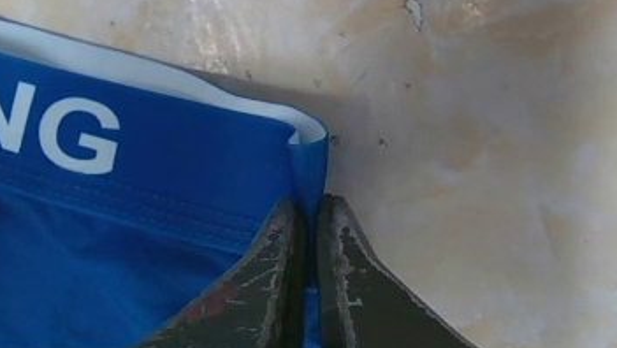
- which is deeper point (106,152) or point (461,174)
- point (106,152)
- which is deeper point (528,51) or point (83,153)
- point (83,153)
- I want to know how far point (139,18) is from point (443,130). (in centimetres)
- 7.0 centimetres
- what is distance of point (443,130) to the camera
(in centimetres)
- 14.6 centimetres
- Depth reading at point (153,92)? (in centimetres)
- 16.3 centimetres
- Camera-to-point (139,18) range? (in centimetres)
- 16.4 centimetres
